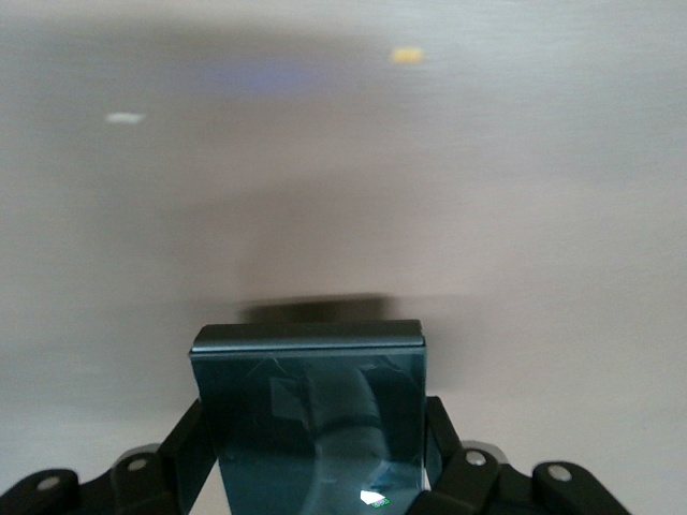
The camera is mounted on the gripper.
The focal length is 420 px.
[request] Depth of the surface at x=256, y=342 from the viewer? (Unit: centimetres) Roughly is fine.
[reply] 13 cm.
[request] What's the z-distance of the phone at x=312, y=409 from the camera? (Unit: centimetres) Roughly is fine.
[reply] 14 cm.
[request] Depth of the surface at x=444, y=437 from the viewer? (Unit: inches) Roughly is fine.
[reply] 5 in.
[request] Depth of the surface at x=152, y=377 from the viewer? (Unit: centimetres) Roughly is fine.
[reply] 17 cm.
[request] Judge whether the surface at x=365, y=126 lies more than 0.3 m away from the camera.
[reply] No.
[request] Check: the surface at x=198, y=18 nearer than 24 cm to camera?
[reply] Yes.
